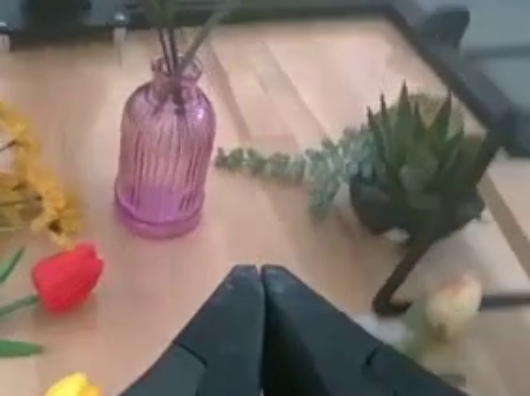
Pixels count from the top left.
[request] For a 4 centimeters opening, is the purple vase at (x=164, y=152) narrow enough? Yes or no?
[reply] No.
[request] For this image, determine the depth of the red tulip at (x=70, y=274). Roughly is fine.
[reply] 36 centimeters.
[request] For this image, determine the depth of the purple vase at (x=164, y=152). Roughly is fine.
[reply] 37 centimeters.
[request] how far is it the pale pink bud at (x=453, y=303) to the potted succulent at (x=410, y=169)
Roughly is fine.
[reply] 9 centimeters.
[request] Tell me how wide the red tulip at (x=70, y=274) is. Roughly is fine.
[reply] 4 centimeters.
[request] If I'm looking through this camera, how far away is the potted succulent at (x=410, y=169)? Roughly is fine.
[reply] 38 centimeters.
